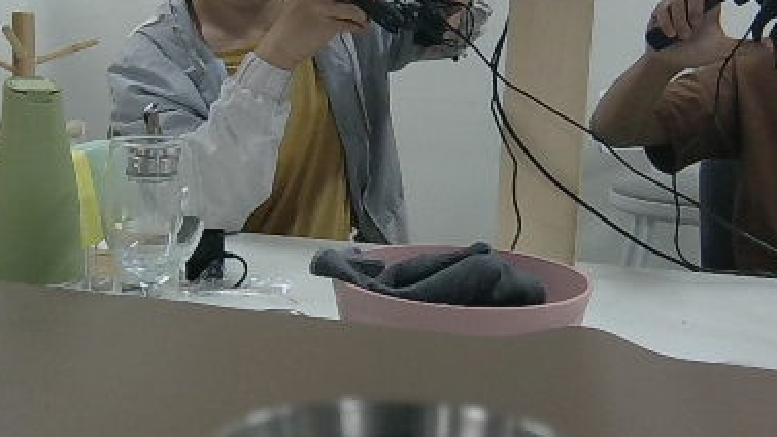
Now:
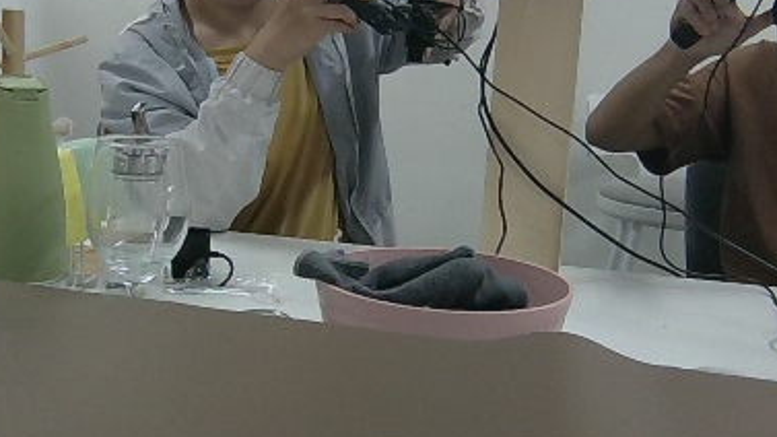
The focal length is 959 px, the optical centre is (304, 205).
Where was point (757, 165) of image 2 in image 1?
[771, 158]
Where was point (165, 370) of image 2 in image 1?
[186, 369]
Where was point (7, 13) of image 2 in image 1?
[17, 16]
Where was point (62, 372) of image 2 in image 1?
[83, 373]
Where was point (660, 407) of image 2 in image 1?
[686, 400]
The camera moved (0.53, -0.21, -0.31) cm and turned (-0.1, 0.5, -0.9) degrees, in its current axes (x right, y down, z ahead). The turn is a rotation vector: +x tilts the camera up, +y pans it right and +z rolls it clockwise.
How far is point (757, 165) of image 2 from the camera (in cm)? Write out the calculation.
In image 1: (771, 158)
Lens distortion: small
Corrected for the turn = (771, 158) rotated by (0.1, -0.5, 0.9) degrees = (761, 164)
Disparity in x = 761 − 757 = 4 px, too small to triangulate
Depth ≈ 141.0 cm
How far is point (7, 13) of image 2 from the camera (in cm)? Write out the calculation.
In image 1: (17, 16)
Lens distortion: small
Corrected for the turn = (17, 16) rotated by (0.1, -0.5, 0.9) degrees = (11, 9)
Disparity in x = 11 − 7 = 4 px, too small to triangulate
Depth ≈ 104.9 cm
